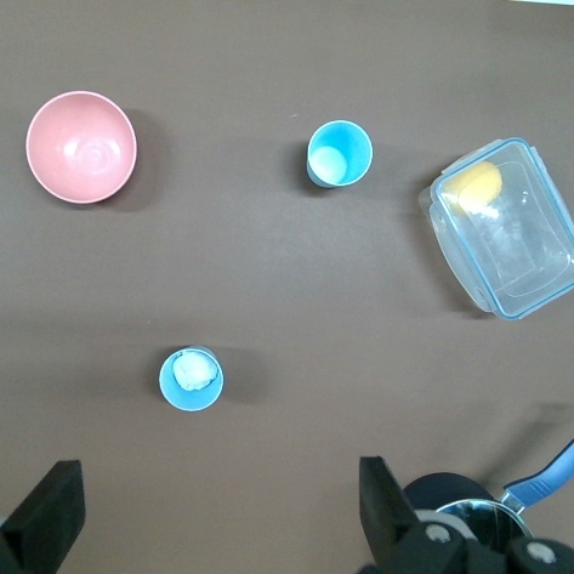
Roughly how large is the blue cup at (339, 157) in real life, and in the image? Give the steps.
Actual size: about 8.7 cm
Edges: (339, 120), (339, 186)
Size in the image = 186 - 120 = 66 px
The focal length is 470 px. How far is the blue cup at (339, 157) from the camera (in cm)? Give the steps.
Distance from the camera = focal length * actual size / size in the image = 470 * 8.7 / 66 = 62.0 cm
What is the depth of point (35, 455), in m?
0.652
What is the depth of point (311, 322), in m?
0.648
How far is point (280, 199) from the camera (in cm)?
63.5
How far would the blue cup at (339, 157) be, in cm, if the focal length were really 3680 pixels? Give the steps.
Distance from the camera = focal length * actual size / size in the image = 3680 * 8.7 / 66 = 485.1 cm
